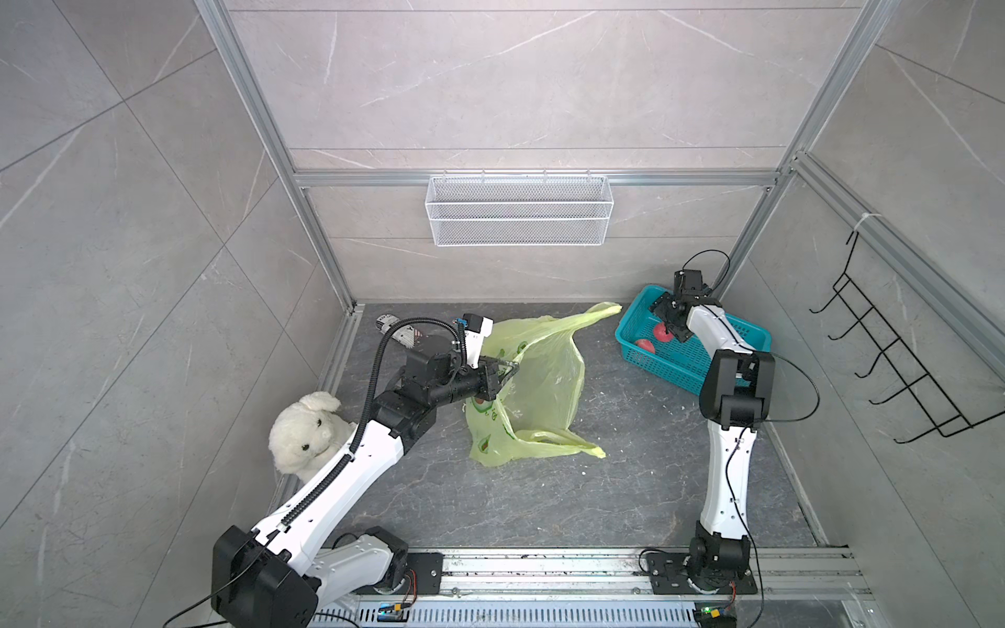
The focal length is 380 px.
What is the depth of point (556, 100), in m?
0.811
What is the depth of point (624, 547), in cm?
79.3
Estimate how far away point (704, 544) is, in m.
0.677
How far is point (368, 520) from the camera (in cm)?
82.3
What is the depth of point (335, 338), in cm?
121.5
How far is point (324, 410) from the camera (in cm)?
78.5
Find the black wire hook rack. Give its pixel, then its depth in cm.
(947, 419), 58.8 cm
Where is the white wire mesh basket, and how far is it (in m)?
(461, 214), 0.901 m
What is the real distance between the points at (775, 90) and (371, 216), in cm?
98.2
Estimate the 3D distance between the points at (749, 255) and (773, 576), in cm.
80.1
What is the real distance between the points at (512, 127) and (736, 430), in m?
0.761
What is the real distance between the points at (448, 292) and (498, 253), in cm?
23.4
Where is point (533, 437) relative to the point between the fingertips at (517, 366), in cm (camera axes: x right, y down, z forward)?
3.1, 13.7, 0.6
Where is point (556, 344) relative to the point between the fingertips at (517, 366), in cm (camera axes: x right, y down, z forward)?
9.0, -3.7, 12.7
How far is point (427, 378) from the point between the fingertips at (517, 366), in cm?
21.0
